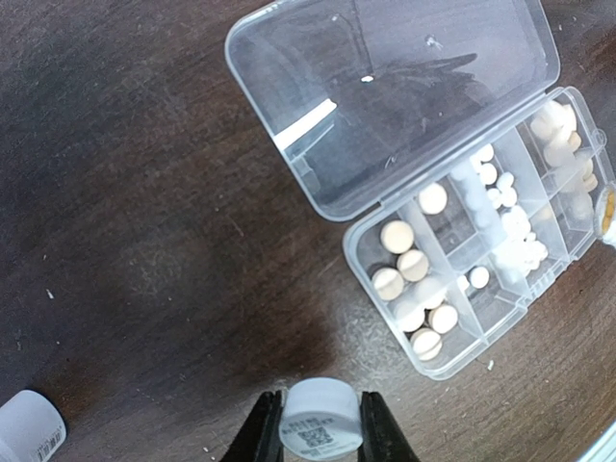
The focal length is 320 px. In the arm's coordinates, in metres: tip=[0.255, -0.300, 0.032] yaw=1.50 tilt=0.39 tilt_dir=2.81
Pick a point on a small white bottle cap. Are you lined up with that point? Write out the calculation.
Small white bottle cap: pixel (320, 428)
Where the gripper would land: (319, 408)
Gap right in the picture ≈ -0.002 m
Gap up in the picture ≈ 0.003 m
Picture right, in the arm's axes = (cos(yaw), sin(yaw)) = (cos(1.50), sin(1.50)) = (0.071, 0.997)
Picture up, in the arm's axes = (-sin(yaw), cos(yaw)) = (-0.997, 0.071)
Move = gap right × picture right + gap up × picture up = -0.002 × (0.071, 0.997) + 0.003 × (-0.997, 0.071) = (-0.003, -0.002) m
Target = tip + move = (0.255, -0.300) + (-0.003, -0.002) = (0.252, -0.302) m
Distance to move = √((-0.003)² + (-0.002)²) = 0.004 m
Lined up (within 0.02 m)? 0.004 < 0.02, so yes
